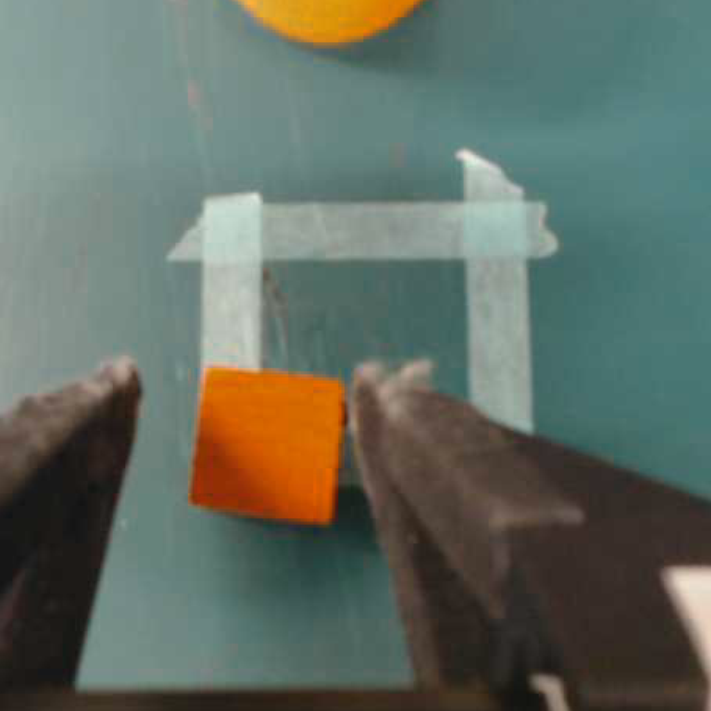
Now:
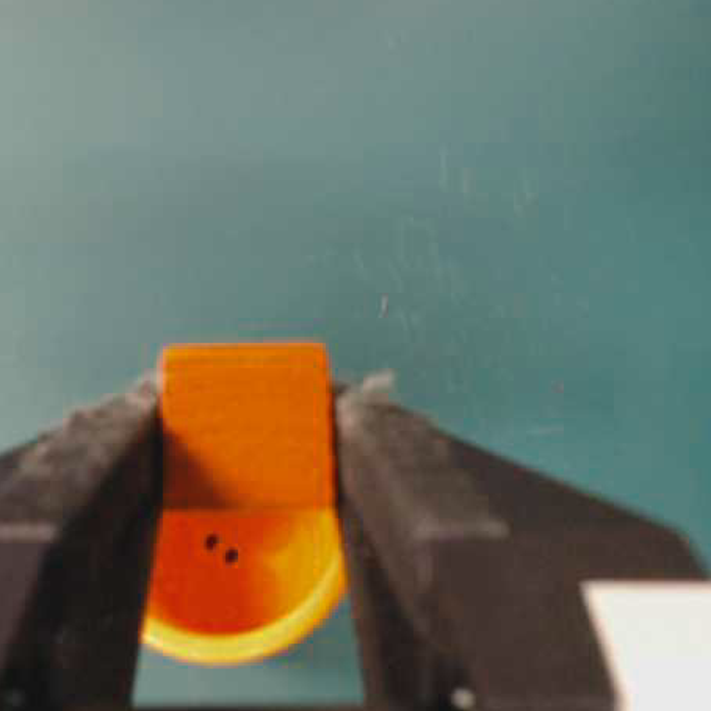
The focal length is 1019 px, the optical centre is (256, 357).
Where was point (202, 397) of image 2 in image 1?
moved
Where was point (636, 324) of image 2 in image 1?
out of view
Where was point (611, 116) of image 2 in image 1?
out of view
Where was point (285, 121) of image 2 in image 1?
out of view
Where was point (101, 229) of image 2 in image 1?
out of view
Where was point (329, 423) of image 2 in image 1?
moved
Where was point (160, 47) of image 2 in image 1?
out of view
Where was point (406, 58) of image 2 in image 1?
out of view
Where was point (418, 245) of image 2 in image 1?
out of view
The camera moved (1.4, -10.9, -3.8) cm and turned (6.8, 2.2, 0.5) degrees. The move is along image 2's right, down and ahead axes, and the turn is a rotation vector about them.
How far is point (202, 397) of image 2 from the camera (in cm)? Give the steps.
In image 1: it moved, so can't triangulate
Depth by eye ≈ 14.1 cm
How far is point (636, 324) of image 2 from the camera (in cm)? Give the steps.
In image 1: out of view, so can't triangulate
Depth by eye ≈ 27.3 cm
